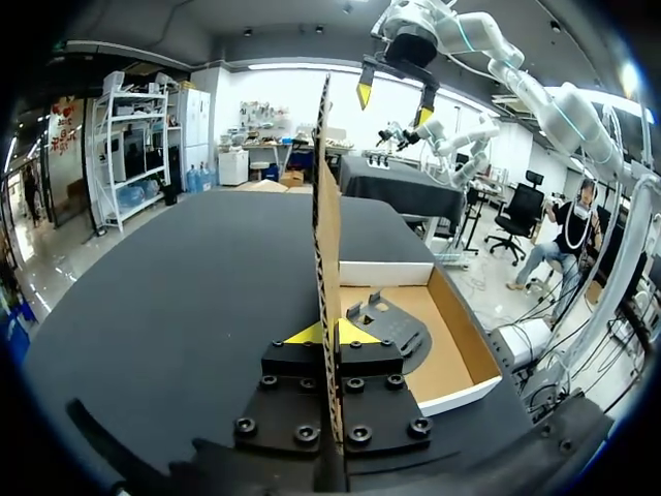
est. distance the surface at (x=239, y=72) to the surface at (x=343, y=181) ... 4.7 metres
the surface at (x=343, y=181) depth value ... 1.5 metres
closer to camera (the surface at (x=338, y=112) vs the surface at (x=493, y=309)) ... the surface at (x=493, y=309)
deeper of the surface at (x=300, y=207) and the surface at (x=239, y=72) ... the surface at (x=239, y=72)
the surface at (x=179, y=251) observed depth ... 0.3 metres
